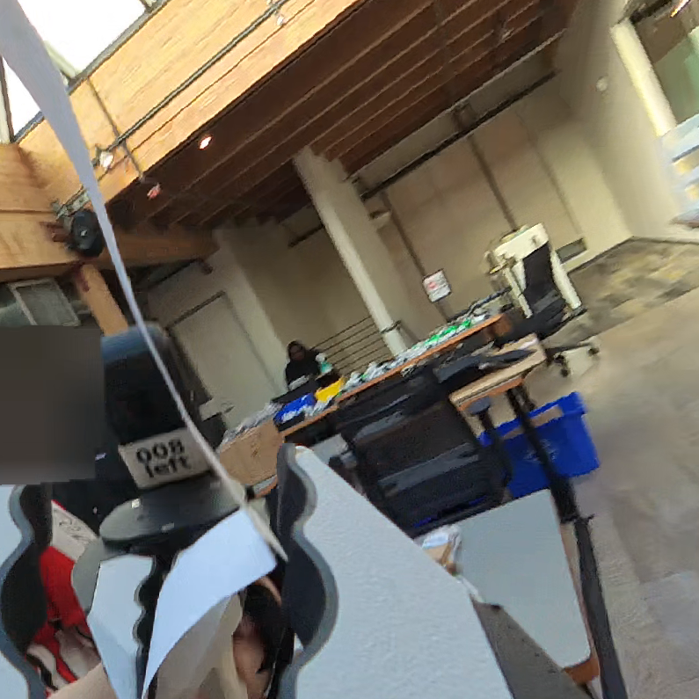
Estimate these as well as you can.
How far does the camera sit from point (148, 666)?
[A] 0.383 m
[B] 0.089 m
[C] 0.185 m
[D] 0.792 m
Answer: [C] 0.185 m
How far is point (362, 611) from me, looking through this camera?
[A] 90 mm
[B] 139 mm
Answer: [A] 90 mm
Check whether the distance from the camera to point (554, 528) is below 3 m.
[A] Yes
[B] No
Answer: [A] Yes
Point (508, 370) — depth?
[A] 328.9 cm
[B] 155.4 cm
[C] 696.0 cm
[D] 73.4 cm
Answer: [A] 328.9 cm
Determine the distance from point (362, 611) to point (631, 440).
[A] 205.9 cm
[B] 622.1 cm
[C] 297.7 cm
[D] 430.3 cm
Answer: [D] 430.3 cm
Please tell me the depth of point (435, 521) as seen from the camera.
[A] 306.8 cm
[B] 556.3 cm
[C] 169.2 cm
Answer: [A] 306.8 cm
